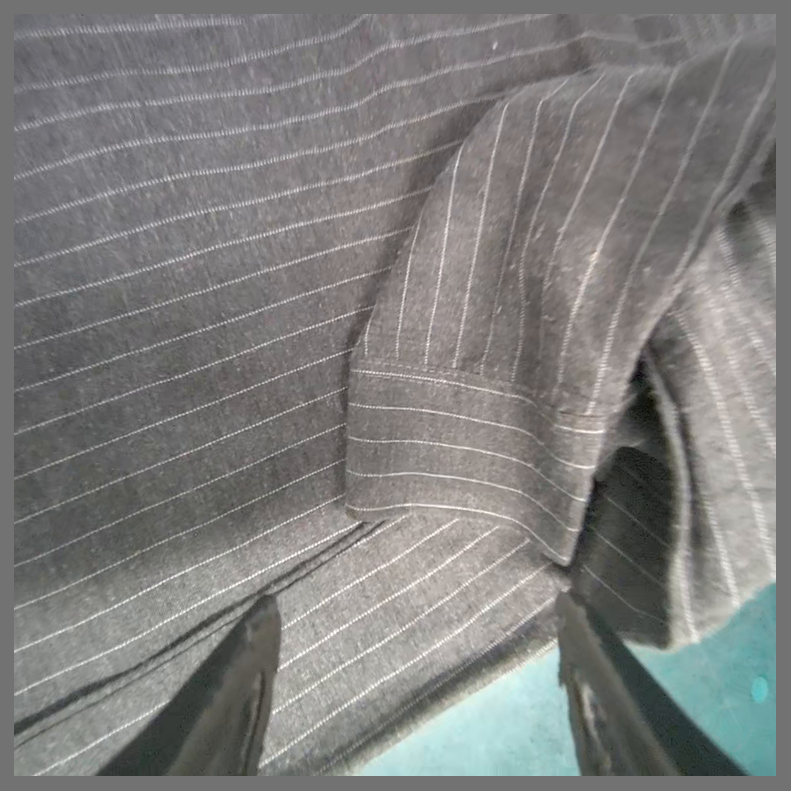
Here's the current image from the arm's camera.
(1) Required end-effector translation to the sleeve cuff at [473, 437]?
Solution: To get to the sleeve cuff at [473, 437]: 21 millimeters to the right, 3 millimeters up and 68 millimeters forward.
